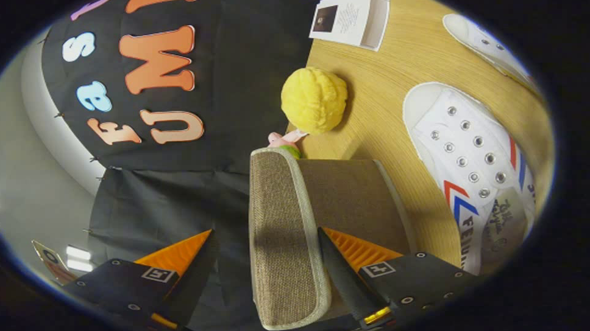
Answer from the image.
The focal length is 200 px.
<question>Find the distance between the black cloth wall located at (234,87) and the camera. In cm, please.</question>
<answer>71.1 centimeters</answer>
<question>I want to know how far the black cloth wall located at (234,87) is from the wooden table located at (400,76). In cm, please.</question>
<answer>66.7 centimeters</answer>
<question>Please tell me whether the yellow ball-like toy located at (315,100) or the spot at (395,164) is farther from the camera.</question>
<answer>the yellow ball-like toy located at (315,100)</answer>
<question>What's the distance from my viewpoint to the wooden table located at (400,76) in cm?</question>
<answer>20.5 centimeters</answer>
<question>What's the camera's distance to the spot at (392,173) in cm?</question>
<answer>23.2 centimeters</answer>
